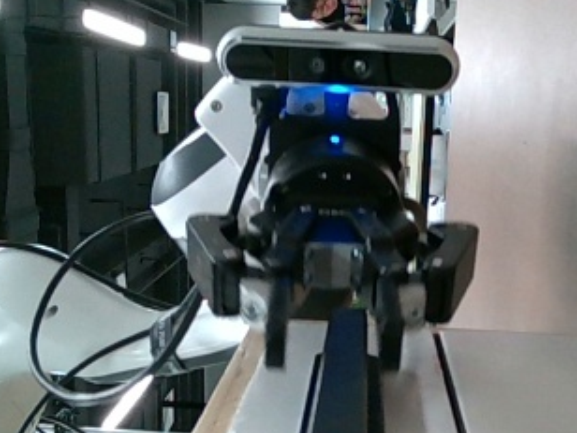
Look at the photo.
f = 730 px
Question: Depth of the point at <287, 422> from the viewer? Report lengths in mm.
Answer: 239

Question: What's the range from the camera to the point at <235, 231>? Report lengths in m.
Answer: 0.357

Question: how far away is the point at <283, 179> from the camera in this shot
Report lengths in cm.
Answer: 33.8

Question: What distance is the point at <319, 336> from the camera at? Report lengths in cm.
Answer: 31.5

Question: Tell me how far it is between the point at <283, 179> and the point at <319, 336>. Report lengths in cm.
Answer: 7.5

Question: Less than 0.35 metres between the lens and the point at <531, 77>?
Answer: no

